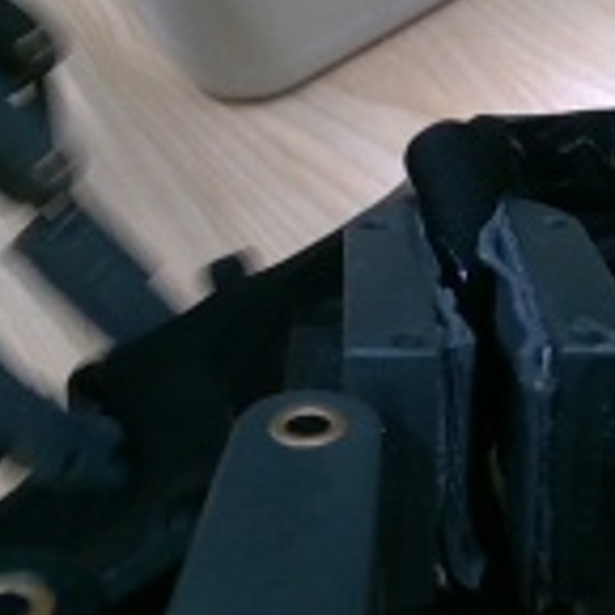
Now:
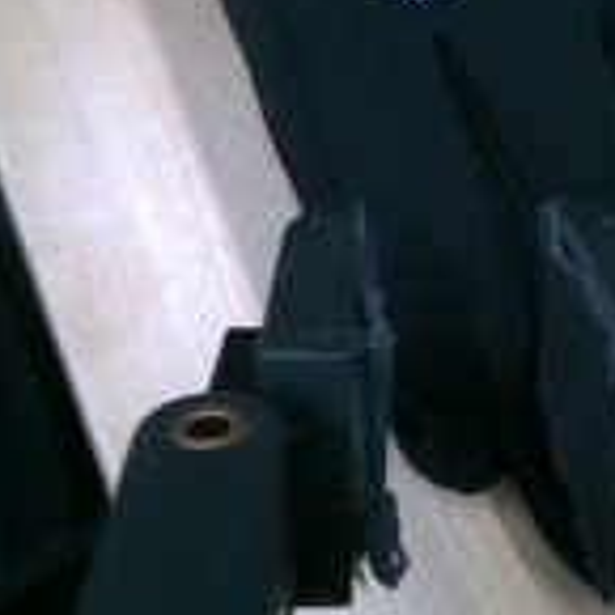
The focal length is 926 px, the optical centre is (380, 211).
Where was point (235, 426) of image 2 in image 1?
on the gripper
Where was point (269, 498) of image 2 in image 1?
on the gripper
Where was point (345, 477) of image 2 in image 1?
on the gripper
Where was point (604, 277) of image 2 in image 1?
on the gripper
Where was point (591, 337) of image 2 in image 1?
on the gripper
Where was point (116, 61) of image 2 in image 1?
out of view
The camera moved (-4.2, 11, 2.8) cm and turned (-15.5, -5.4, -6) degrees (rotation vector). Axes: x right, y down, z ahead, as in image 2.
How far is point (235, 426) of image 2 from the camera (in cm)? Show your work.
Same point in image 1: it moves with the camera, so can't triangulate
Estimated depth ≈ 7.0 cm
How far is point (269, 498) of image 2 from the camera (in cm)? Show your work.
Same point in image 1: it moves with the camera, so can't triangulate
Estimated depth ≈ 6.2 cm
